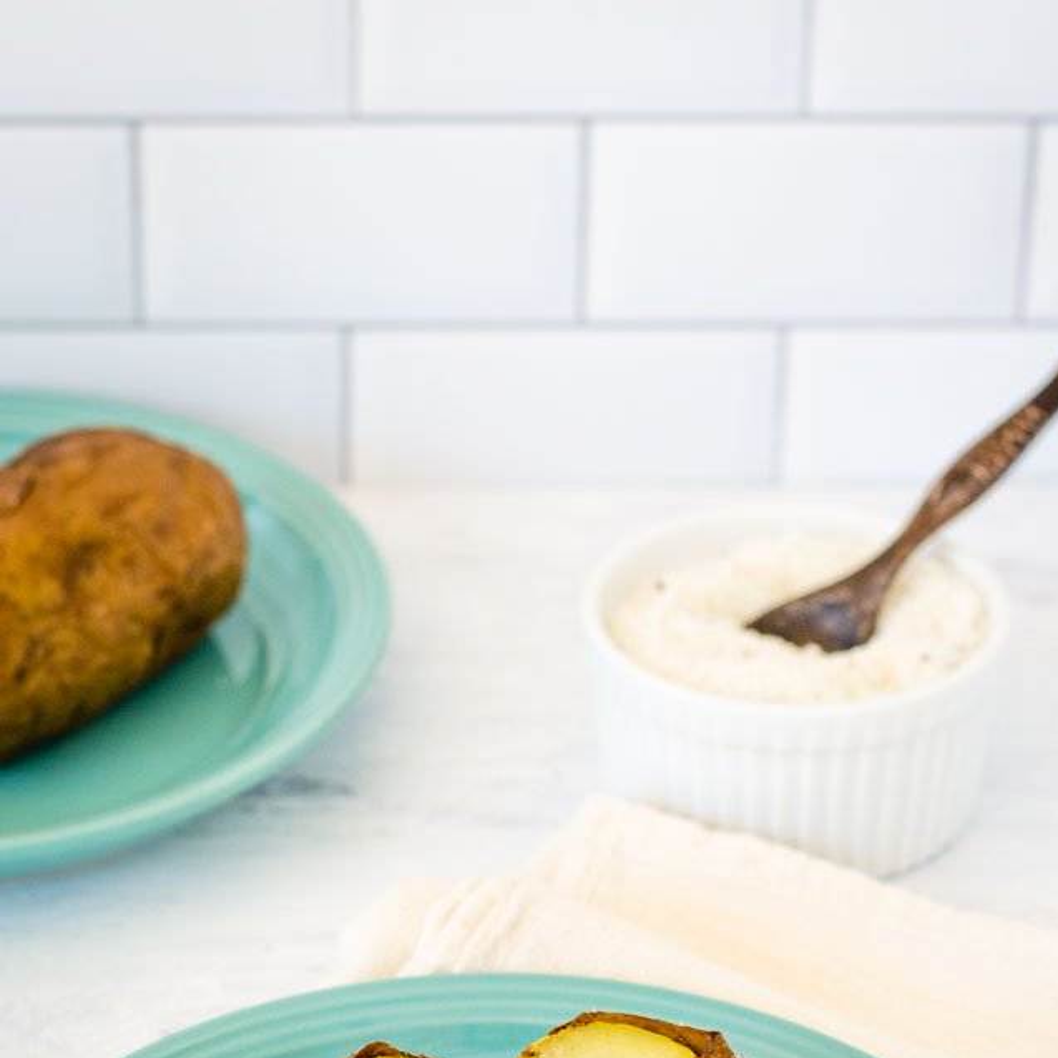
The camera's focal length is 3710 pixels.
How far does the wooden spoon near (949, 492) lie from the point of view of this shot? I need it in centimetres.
82 centimetres

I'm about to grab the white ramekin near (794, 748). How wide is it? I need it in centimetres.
9 centimetres

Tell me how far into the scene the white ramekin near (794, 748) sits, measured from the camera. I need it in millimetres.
787 millimetres

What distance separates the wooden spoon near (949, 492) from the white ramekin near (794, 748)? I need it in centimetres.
8 centimetres

